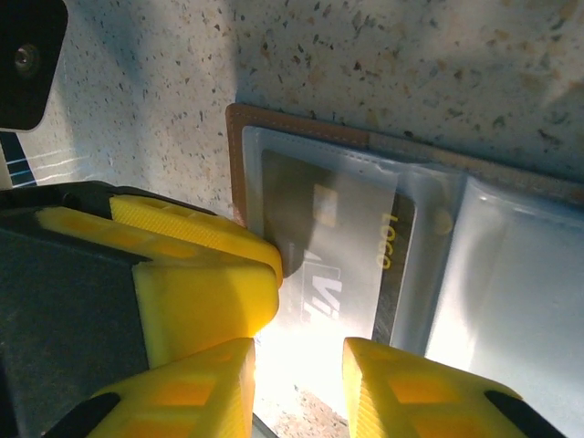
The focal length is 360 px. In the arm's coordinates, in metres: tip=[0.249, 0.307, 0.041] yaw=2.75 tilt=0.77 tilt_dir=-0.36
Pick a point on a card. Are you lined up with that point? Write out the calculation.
Card: pixel (338, 246)
Spot straight below the gripper: (359, 304)
Offset right in the image ~ -0.009 m
Offset up in the image ~ 0.017 m
Image right, in the arm's axes = (cos(yaw), sin(yaw)) = (cos(2.75), sin(2.75)) = (-0.924, 0.382)
Image up, in the arm's axes = (-sin(yaw), cos(yaw)) = (-0.382, -0.924)
Move = offset right * image right + offset up * image up = -0.009 * (-0.924, 0.382) + 0.017 * (-0.382, -0.924) = (0.002, -0.019) m
New position = tip + move = (0.249, 0.307) + (0.002, -0.019) = (0.251, 0.288) m
Length of the move = sqrt(0.002**2 + (-0.019)**2) = 0.019 m
Lined up (within 0.02 m)? 0.019 < 0.02, so yes
